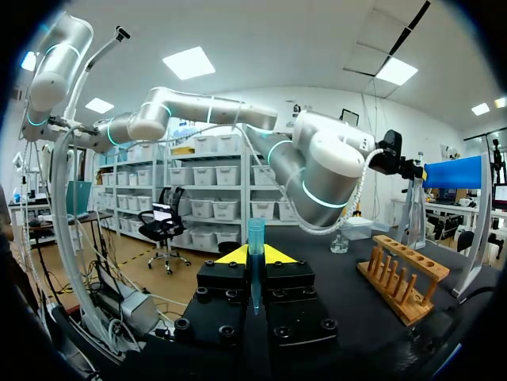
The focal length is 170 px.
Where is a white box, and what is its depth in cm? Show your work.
Position in the image: (227, 174)
Edge pixels: (216, 175), (239, 175)
Size in pixels = 239 - 216 = 23 px
True size ≈ 29.0 cm
Distance = focal length · true size / size in pixels = 170 · 29.0 / 23 = 214.3 cm
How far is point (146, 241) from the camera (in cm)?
229.2
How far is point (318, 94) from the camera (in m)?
2.381
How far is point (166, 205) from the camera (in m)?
1.660
